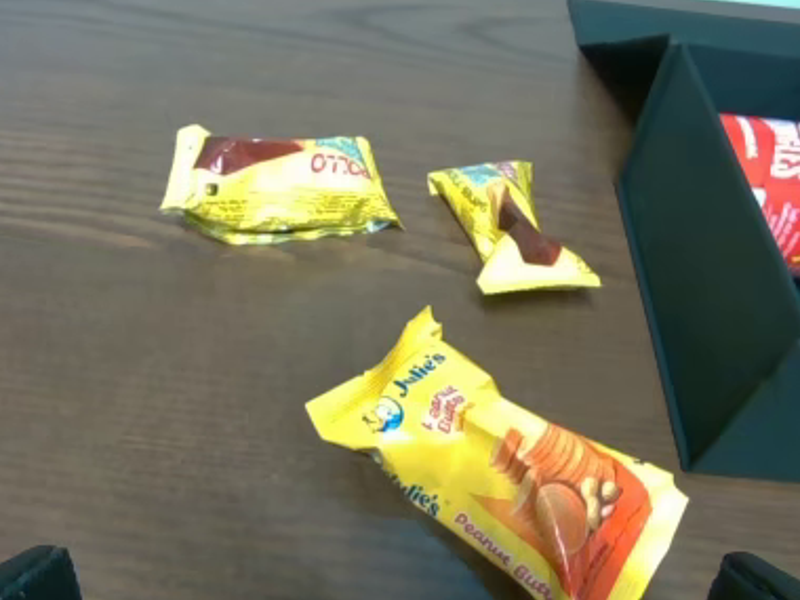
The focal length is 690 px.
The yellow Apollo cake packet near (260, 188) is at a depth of 0.299 meters.
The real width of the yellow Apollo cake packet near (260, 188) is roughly 0.046 meters.
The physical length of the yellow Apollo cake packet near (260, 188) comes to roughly 0.095 meters.
